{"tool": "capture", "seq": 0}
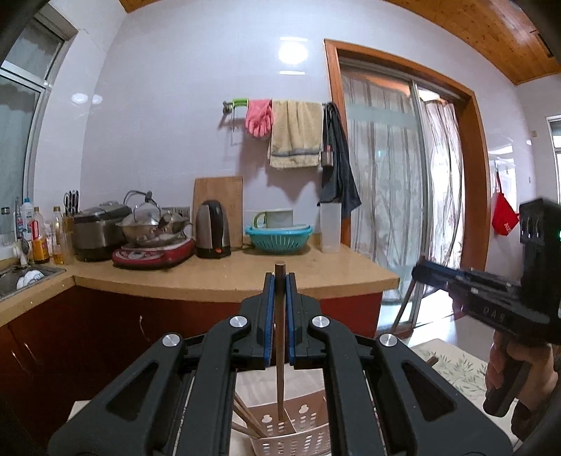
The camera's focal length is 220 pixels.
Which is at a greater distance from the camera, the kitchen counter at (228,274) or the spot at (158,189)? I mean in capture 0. the spot at (158,189)
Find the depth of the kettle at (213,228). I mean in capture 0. 79.4 centimeters
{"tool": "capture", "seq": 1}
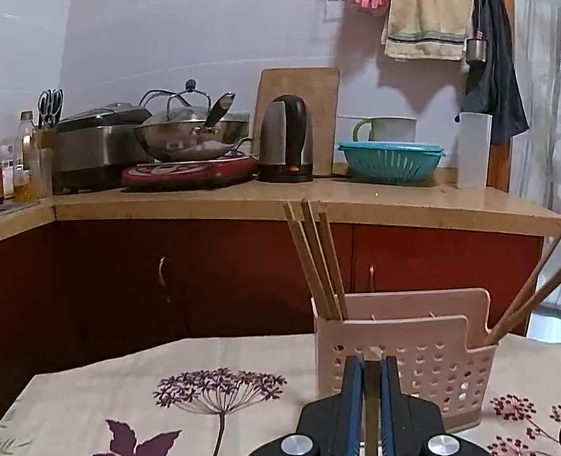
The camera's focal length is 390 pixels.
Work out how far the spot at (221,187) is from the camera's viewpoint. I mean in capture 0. 102.7 centimeters
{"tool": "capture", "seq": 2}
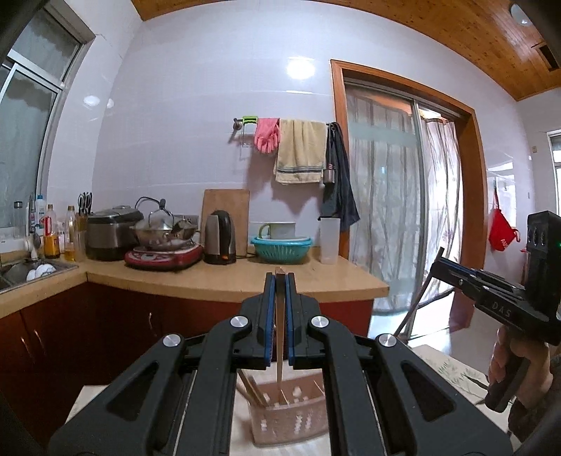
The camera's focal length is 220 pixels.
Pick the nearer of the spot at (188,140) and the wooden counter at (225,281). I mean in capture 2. the wooden counter at (225,281)
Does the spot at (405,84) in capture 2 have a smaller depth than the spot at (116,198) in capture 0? nope
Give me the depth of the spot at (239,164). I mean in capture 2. 113.9 centimeters
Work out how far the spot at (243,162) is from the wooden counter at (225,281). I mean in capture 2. 70.4 centimeters
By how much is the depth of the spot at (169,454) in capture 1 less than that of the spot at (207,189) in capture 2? 79.6 centimeters
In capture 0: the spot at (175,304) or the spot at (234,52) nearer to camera the spot at (175,304)
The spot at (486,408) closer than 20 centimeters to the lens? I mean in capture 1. nope
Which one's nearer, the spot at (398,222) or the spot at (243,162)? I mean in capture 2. the spot at (243,162)
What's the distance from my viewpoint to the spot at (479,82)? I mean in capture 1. 99.1 centimeters
